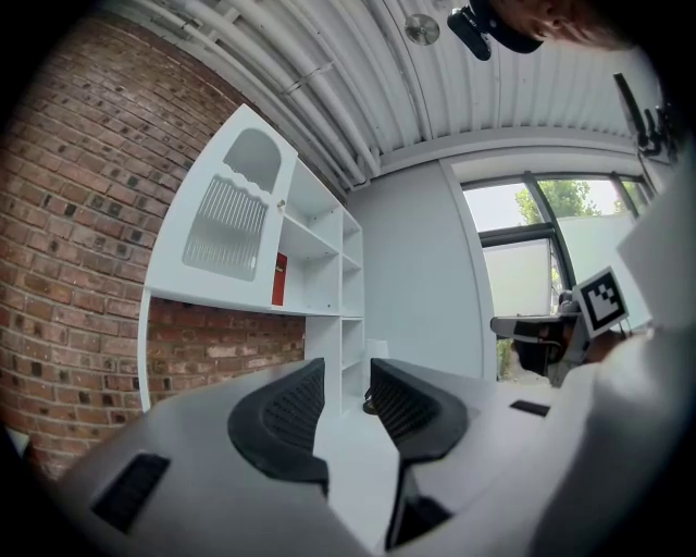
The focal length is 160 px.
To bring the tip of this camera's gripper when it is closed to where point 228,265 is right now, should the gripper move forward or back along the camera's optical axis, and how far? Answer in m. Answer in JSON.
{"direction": "forward", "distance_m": 0.235}

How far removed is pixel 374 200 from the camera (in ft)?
5.386

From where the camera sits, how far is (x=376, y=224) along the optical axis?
154.8cm

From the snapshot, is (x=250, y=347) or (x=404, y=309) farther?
(x=404, y=309)

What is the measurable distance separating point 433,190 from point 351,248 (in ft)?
3.304

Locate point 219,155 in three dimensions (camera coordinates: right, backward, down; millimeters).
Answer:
(-347, -310, -330)

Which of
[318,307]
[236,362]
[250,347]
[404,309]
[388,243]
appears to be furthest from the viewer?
[388,243]

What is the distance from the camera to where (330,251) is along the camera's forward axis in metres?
0.849

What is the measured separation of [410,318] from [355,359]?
1.781 ft

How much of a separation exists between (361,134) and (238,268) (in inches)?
71.68

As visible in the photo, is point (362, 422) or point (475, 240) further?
point (475, 240)

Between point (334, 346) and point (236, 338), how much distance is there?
450 millimetres

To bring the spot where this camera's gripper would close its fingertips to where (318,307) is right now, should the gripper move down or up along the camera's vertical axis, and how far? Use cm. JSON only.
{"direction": "down", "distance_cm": 10.3}

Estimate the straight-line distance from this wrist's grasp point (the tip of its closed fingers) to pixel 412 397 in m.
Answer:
0.049

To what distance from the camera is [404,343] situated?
116.0cm

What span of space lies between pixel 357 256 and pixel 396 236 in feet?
1.627

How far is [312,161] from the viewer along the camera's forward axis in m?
1.300

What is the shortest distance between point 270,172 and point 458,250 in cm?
131.8

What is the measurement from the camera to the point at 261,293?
0.412 meters

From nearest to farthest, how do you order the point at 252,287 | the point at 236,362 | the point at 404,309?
1. the point at 252,287
2. the point at 236,362
3. the point at 404,309

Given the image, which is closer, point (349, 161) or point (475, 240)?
point (475, 240)

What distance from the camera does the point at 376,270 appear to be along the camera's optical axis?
4.666ft

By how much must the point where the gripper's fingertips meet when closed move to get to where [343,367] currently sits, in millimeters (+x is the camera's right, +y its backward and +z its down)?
(-35, -654, 398)

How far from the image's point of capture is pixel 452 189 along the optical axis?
4.122ft

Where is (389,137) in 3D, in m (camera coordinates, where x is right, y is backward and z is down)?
(0.438, -1.404, -1.486)

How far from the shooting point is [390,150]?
1553 millimetres

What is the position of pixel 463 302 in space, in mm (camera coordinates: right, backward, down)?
(832, -1038, 184)
